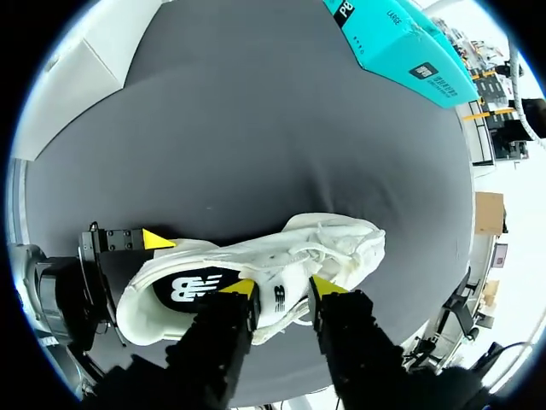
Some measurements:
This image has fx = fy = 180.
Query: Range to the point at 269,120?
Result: 19.9 cm
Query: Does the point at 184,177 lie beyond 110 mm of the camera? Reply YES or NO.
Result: YES
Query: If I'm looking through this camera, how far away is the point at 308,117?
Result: 21.2 cm
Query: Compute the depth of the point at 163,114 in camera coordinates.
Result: 16.0 cm
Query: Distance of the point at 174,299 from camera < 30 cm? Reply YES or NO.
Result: YES
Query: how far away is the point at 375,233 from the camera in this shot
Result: 16.7 cm
